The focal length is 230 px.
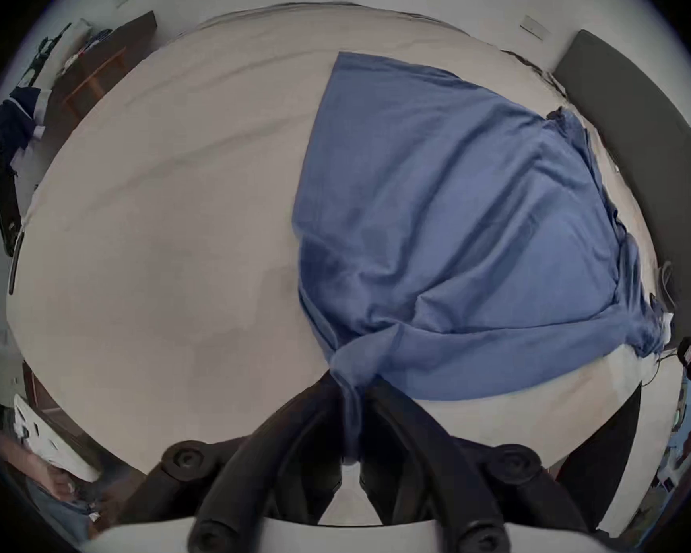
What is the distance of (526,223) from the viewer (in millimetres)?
186

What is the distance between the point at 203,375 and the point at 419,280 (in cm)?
17.1

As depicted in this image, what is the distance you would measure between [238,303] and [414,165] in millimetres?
184

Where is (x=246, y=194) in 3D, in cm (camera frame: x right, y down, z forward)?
(-7.7, -6.3, 15.7)

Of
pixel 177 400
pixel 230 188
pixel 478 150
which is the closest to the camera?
pixel 177 400

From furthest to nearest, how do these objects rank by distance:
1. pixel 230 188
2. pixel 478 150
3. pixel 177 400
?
1. pixel 478 150
2. pixel 230 188
3. pixel 177 400

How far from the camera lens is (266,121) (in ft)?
0.61

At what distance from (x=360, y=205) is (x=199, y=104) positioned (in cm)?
26.4

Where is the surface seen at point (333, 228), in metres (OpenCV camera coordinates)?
(-0.009, -0.037, 0.172)

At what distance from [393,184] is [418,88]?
187 millimetres

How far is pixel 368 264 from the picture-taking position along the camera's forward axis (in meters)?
0.17

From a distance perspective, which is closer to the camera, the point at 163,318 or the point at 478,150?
the point at 163,318

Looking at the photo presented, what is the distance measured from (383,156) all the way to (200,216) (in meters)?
0.16

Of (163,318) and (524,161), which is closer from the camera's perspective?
(163,318)

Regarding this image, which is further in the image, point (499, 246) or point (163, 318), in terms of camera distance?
point (499, 246)

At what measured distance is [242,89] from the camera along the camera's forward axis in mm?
207

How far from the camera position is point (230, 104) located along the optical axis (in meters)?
0.20

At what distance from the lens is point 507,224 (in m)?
0.18

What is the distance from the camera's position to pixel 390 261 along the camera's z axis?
17.1cm

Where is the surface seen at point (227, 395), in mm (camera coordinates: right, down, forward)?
(-75, 75, 117)

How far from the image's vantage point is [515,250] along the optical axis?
7.06 inches

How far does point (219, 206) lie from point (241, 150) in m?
0.06

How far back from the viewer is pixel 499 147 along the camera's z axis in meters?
0.21
